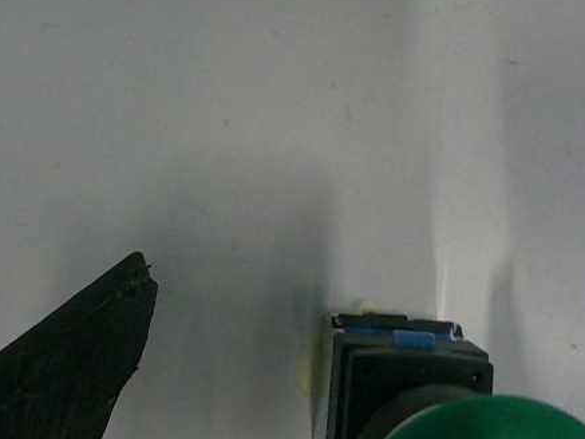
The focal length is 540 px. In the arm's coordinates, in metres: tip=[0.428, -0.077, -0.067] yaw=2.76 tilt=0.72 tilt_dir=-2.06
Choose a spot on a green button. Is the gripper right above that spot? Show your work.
Green button: at (473, 428)
Where the gripper would land: (347, 267)
Error right in the image ≈ 0.007 m
Error up in the image ≈ -0.017 m
Image right, in the arm's axes = (cos(yaw), sin(yaw)) = (cos(2.76), sin(2.76)) = (-0.928, 0.372)
Image up, in the arm's axes = (-sin(yaw), cos(yaw)) = (-0.372, -0.928)
Move = error right * image right + error up * image up = 0.007 * (-0.928, 0.372) + (-0.017) * (-0.372, -0.928) = (0.000, 0.018) m
Goal = tip + move = (0.428, -0.077) + (0.000, 0.018) = (0.428, -0.059) m
Length of the move = sqrt(0.000^2 + 0.018^2) = 0.018 m
Lined up (within 0.02 m)? 0.018 < 0.02, so yes
